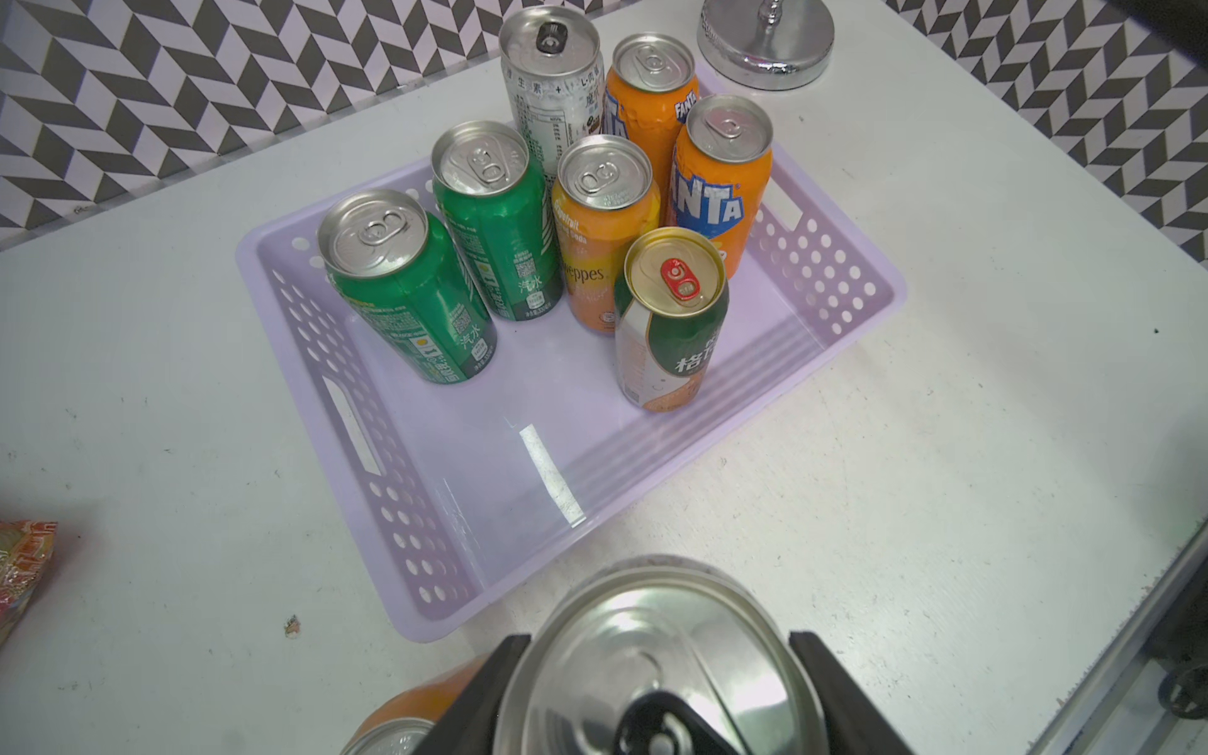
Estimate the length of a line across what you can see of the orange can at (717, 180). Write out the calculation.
Real span ≈ 6.1 cm
Edges: (672, 164), (761, 196)
Apparent span = √((761 − 672)² + (196 − 164)²) = 95 px
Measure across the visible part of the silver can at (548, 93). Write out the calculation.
Real span ≈ 5.5 cm
Edges: (510, 100), (605, 84)
Apparent span = √((605 − 510)² + (100 − 84)²) = 96 px
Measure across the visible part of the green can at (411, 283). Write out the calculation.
Real span ≈ 6.3 cm
Edges: (369, 324), (452, 245)
Apparent span = √((452 − 369)² + (324 − 245)²) = 115 px
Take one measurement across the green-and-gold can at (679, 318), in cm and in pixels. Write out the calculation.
Real span ≈ 5.9 cm
Edges: (617, 320), (723, 317)
Apparent span = √((723 − 617)² + (320 − 317)²) = 106 px
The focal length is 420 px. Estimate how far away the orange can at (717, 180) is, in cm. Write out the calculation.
Depth = focal length × real span ÷ apparent span = 420 × 6.1 ÷ 95 = 27.0 cm
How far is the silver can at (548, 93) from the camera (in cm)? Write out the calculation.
Depth = focal length × real span ÷ apparent span = 420 × 5.5 ÷ 96 = 24.1 cm
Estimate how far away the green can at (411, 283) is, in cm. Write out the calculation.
Depth = focal length × real span ÷ apparent span = 420 × 6.3 ÷ 115 = 23.0 cm
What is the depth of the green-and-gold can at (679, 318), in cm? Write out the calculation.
Depth = focal length × real span ÷ apparent span = 420 × 5.9 ÷ 106 = 23.4 cm
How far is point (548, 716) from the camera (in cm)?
7.0
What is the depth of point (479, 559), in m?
0.28
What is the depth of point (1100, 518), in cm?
31.8
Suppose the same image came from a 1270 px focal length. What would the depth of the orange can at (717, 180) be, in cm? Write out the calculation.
Depth = focal length × real span ÷ apparent span = 1270 × 6.1 ÷ 95 = 81.5 cm
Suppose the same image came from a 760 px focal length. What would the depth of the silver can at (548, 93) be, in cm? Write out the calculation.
Depth = focal length × real span ÷ apparent span = 760 × 5.5 ÷ 96 = 43.5 cm
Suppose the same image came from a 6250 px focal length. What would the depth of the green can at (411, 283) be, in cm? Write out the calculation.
Depth = focal length × real span ÷ apparent span = 6250 × 6.3 ÷ 115 = 342.4 cm
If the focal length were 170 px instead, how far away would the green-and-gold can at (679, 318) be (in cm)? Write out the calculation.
Depth = focal length × real span ÷ apparent span = 170 × 5.9 ÷ 106 = 9.5 cm
